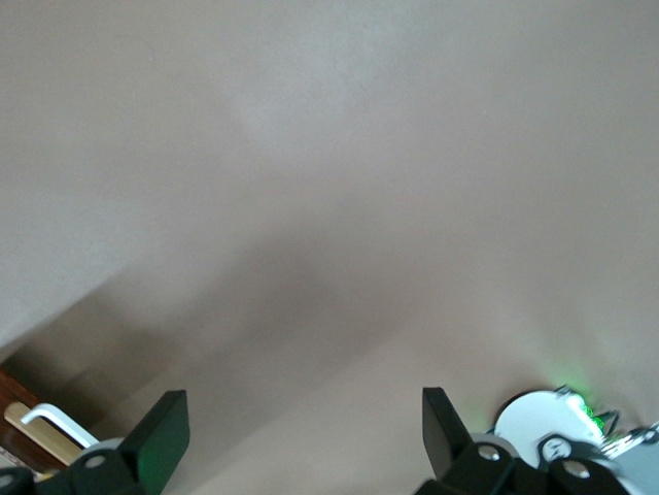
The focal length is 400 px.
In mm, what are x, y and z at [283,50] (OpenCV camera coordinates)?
(-63, -260, 518)

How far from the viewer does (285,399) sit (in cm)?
67.0

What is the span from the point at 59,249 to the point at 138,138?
7.86 inches

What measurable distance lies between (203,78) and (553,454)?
0.735 m

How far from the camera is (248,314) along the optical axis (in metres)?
0.620

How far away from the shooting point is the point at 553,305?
660 millimetres

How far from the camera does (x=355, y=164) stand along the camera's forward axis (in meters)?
0.568

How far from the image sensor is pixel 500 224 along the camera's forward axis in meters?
0.611

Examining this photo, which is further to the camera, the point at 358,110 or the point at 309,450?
the point at 309,450

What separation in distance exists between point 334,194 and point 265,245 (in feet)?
0.416

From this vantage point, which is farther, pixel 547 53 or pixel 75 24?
pixel 547 53

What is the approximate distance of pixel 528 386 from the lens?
27.68 inches

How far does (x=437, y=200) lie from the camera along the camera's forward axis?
1.943 feet

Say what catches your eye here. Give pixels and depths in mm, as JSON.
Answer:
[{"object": "drawer handle", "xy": [64, 422], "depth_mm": 479}]

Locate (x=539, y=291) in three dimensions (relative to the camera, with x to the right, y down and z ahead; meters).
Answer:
(0.339, 0.069, 0.650)

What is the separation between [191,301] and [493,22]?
58.2 cm

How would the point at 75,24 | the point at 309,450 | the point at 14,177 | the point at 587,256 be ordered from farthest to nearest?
the point at 309,450, the point at 587,256, the point at 14,177, the point at 75,24

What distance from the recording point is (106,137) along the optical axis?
1.735 feet
